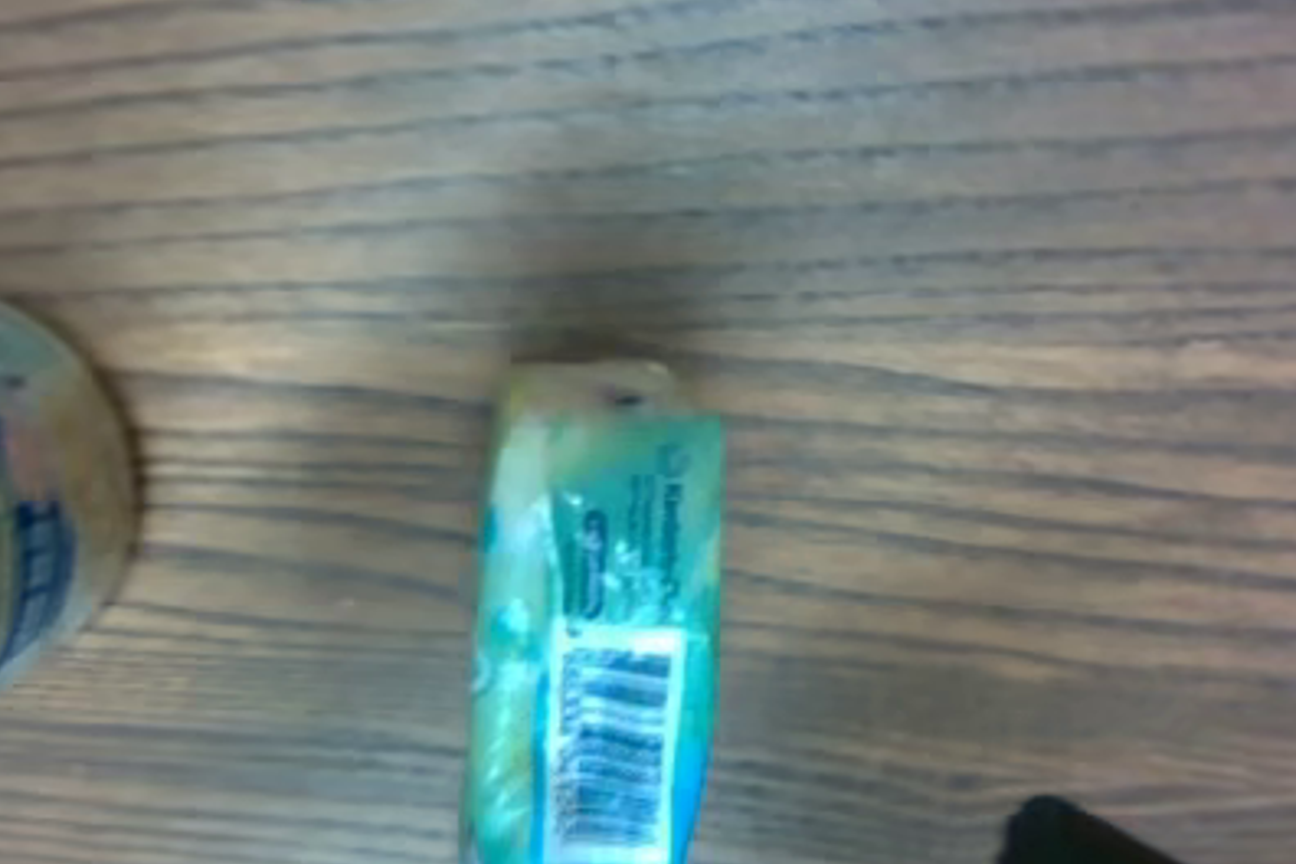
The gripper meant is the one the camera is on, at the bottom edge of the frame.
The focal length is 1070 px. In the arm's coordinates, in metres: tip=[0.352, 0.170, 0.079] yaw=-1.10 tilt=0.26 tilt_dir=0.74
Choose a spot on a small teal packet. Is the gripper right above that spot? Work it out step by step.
Small teal packet: pixel (600, 522)
Going straight down, the gripper lands at: (518, 713)
Gap right in the picture ≈ 0.009 m
Gap up in the picture ≈ 0.022 m
Picture right, in the arm's axes = (cos(yaw), sin(yaw)) = (cos(-1.10), sin(-1.10)) = (0.454, -0.891)
Picture up, in the arm's axes = (-sin(yaw), cos(yaw)) = (0.891, 0.454)
Move = gap right * picture right + gap up * picture up = 0.009 * (0.454, -0.891) + 0.022 * (0.891, 0.454) = (0.024, 0.002) m
Target = tip + move = (0.352, 0.170) + (0.024, 0.002) = (0.376, 0.172) m
Length of the move = sqrt(0.024^2 + 0.002^2) = 0.024 m
Lined up (within 0.02 m)? 0.024 >= 0.02, so no
